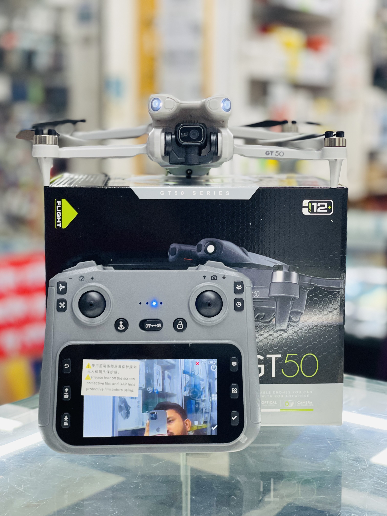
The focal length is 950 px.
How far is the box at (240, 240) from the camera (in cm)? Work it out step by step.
Endpoints: (46, 279), (343, 279)
Physical size ≈ 25.9 cm
Size in the image = 343 - 46 = 297 px
Depth = focal length * physical size / size in the image = 950 * 25.9 / 297 = 82.8 cm
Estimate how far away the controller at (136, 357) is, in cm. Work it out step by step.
Endpoints: (42, 361), (257, 361)
Physical size ≈ 16.6 cm
Size in the image = 257 - 42 = 215 px
Depth = focal length * physical size / size in the image = 950 * 16.6 / 215 = 73.3 cm
